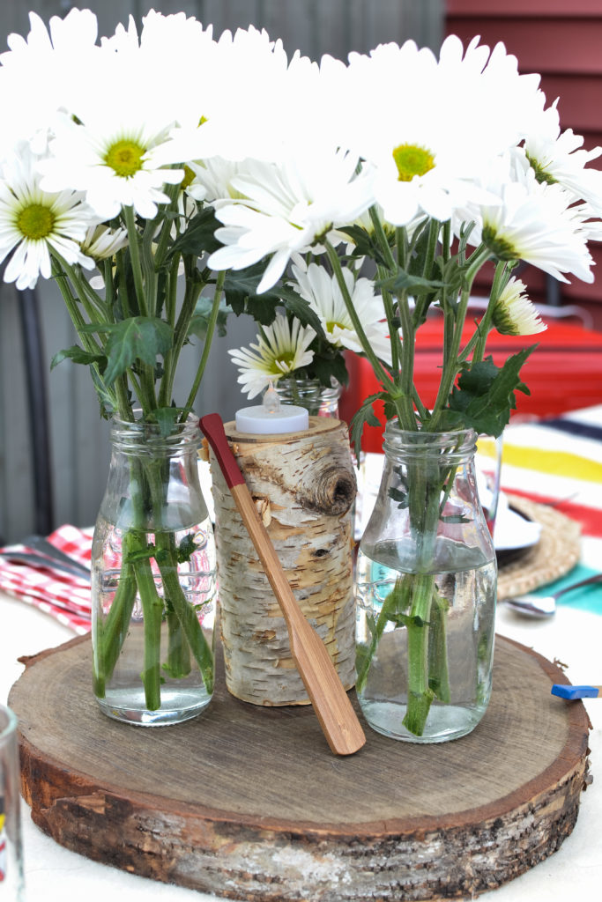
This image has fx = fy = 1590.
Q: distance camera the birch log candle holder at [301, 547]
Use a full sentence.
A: From the viewpoint of this photo, the birch log candle holder at [301, 547] is 815 mm away.
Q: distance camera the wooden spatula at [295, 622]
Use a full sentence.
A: From the viewpoint of this photo, the wooden spatula at [295, 622] is 783 mm away.
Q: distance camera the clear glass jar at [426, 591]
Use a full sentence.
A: From the viewpoint of this photo, the clear glass jar at [426, 591] is 758 mm away.
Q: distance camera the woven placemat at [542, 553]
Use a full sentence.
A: From the viewpoint of this photo, the woven placemat at [542, 553] is 1140 mm away.
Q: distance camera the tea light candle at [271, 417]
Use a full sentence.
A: From the viewpoint of this photo, the tea light candle at [271, 417] is 814 mm away.
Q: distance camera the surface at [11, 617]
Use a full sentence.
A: From the viewpoint of this photo, the surface at [11, 617] is 1051 mm away.
